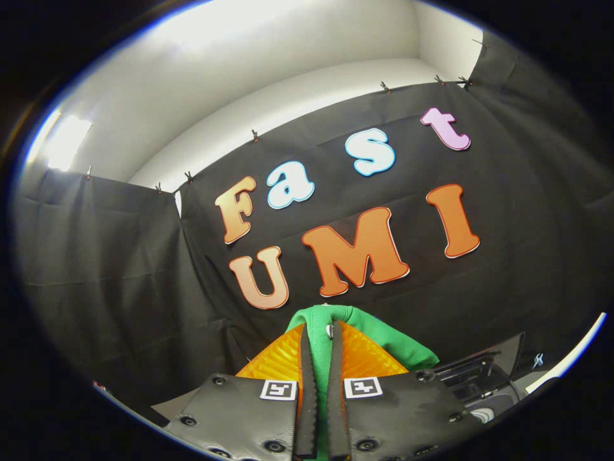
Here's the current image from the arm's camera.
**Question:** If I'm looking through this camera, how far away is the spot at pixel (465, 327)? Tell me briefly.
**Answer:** Somewhere near 589 mm.

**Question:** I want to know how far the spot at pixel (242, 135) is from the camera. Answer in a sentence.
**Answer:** It's roughly 1243 mm from the lens.

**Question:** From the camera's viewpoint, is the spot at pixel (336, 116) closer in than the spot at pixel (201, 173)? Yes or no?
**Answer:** yes

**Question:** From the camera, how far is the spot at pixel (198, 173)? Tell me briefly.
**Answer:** Around 1310 mm.

